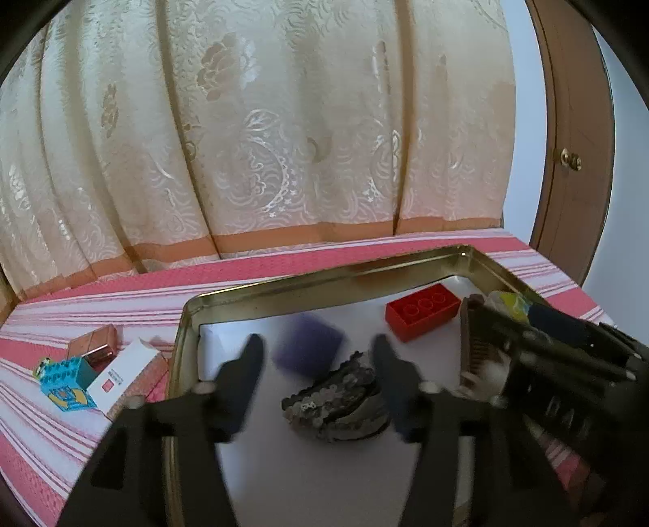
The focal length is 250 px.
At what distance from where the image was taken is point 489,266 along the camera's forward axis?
21.2cm

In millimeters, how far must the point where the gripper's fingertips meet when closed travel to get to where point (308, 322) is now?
76

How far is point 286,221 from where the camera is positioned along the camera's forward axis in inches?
13.15

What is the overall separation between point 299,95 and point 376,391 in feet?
1.007

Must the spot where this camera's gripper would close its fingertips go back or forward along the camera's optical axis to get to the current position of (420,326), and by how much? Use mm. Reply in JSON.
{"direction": "forward", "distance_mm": 55}

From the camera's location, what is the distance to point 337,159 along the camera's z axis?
0.993ft

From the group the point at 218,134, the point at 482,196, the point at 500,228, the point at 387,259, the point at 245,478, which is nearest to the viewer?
the point at 245,478

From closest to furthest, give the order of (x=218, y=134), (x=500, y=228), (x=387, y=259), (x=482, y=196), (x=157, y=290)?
(x=387, y=259) < (x=218, y=134) < (x=157, y=290) < (x=482, y=196) < (x=500, y=228)

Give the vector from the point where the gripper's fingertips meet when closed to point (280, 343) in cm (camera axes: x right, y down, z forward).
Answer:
(-3.1, 2.0, 6.6)

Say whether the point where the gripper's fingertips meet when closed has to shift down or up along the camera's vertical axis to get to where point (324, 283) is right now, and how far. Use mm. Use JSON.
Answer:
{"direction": "up", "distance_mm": 29}

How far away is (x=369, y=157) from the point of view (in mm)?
298

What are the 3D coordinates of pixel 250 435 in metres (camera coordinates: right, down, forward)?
(-0.044, 0.103, 0.134)

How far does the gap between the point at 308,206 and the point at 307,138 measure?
93 mm

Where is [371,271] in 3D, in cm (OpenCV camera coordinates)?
(5.0, -0.5, 22.8)

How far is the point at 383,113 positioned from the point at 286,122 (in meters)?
0.121

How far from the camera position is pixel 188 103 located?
223 mm

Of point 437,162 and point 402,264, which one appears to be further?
point 437,162

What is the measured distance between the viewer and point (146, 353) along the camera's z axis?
16.4cm

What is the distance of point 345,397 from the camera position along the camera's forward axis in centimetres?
12.7

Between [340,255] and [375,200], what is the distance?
95 millimetres

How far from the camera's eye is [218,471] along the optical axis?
0.043 metres

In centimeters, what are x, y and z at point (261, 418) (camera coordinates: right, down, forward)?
(-3.8, 9.5, 14.5)

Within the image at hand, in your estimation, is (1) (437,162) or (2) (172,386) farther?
(1) (437,162)

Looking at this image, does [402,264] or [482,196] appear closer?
[402,264]

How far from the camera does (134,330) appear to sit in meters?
0.220

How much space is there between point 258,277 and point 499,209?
45.5 centimetres

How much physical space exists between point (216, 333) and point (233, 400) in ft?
0.471
